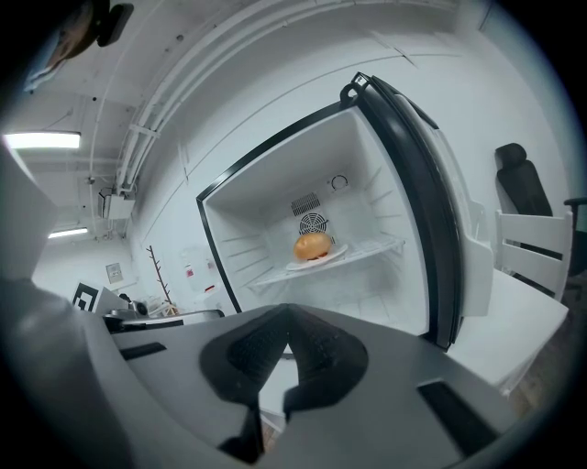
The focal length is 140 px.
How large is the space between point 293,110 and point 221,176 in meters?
0.953

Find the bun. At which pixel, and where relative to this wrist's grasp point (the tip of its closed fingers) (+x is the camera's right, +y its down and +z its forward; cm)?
(312, 246), offset (5.3, -2.8, 18.9)

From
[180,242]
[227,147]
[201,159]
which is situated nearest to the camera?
[227,147]

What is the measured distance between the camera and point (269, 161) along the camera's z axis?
0.247m

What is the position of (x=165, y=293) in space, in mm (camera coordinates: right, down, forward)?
(-1903, 891, 1599)

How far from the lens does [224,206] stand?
346 millimetres

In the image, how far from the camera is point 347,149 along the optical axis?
0.271 m

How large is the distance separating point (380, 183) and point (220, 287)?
4.588ft

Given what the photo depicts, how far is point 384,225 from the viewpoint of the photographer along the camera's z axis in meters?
0.279

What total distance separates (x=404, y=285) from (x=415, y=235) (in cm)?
15.0

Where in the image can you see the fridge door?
[417,184]

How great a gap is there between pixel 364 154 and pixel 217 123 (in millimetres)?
1493

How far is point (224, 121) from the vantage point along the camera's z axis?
39.69 inches

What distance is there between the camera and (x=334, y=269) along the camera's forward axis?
16.26 inches

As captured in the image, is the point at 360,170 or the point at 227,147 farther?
the point at 227,147

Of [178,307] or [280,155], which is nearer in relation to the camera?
[280,155]

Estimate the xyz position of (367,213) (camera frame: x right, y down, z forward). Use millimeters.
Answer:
(215, -60, 360)

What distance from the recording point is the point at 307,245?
29.8 centimetres

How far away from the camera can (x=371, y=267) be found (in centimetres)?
37.1
